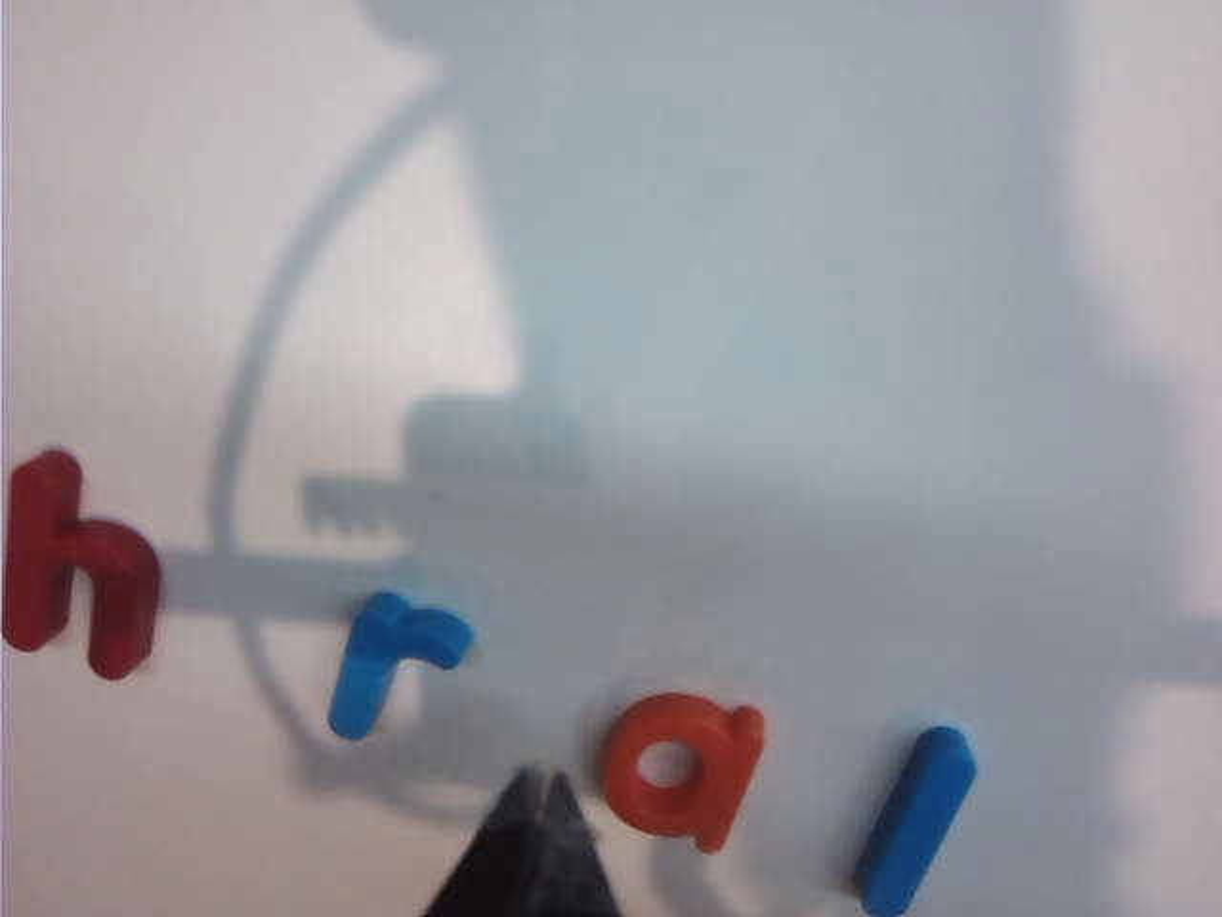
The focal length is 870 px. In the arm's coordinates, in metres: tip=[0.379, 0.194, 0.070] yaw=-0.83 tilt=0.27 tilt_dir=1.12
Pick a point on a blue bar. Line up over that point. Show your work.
Blue bar: pixel (913, 818)
Going straight down, the gripper lands at: (587, 647)
Gap right in the picture: about 0.048 m
Gap up in the picture: about -0.022 m
Picture right, in the arm's axes = (cos(yaw), sin(yaw)) = (cos(-0.83), sin(-0.83)) = (0.675, -0.738)
Picture up, in the arm's axes = (-sin(yaw), cos(yaw)) = (0.738, 0.675)
Move = gap right * picture right + gap up * picture up = 0.048 * (0.675, -0.738) + (-0.022) * (0.738, 0.675) = (0.016, -0.050) m
Target = tip + move = (0.379, 0.194) + (0.016, -0.050) = (0.395, 0.144) m
Length of the move = sqrt(0.016^2 + (-0.050)^2) = 0.052 m
Lined up before the move (within 0.02 m)? 0.052 >= 0.02, so no
